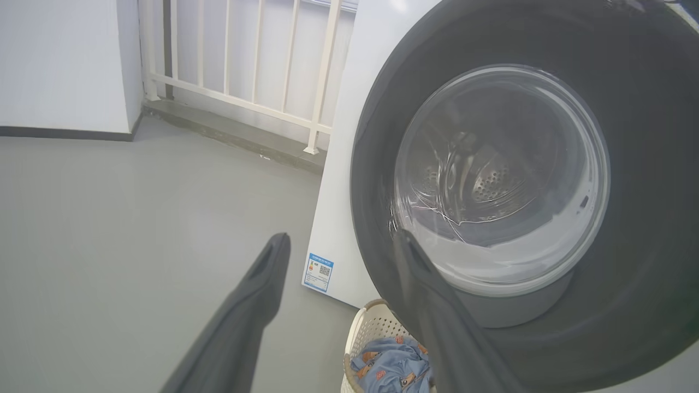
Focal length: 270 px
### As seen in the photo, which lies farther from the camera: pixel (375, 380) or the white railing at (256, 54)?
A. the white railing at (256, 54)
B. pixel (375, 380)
A. the white railing at (256, 54)

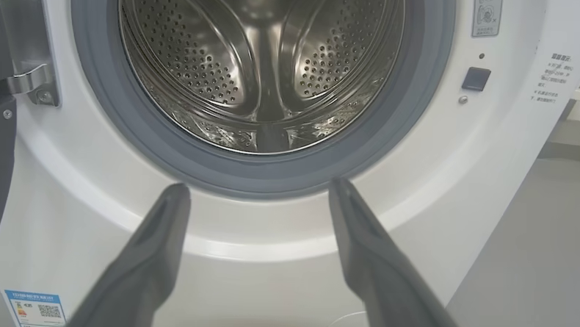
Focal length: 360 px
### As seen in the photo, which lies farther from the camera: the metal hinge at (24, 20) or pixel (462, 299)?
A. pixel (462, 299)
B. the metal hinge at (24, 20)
A. pixel (462, 299)

